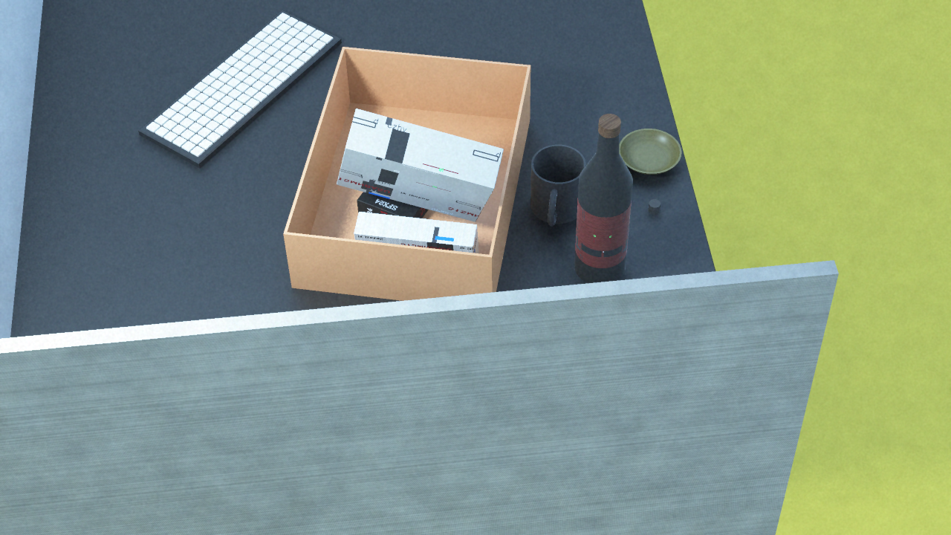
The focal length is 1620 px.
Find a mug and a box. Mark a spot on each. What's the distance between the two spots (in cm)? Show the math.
Mug: at (556, 183), depth ≈ 240.1 cm
Box: at (419, 166), depth ≈ 223.8 cm
Offset in the image plane ≈ 19.8 cm
Depth offset = 240.1 - 223.8 = 16.3 cm
Straight-line distance = √(offset in the image plane² + depth offset²) = √(19.8² + 16.3²) = 25.6 cm
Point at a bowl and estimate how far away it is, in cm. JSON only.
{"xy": [650, 151], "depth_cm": 256.0}
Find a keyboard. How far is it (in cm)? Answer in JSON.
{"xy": [239, 88], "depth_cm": 264.8}
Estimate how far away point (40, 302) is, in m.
2.383
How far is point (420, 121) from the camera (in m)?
2.613
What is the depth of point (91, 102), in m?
2.656
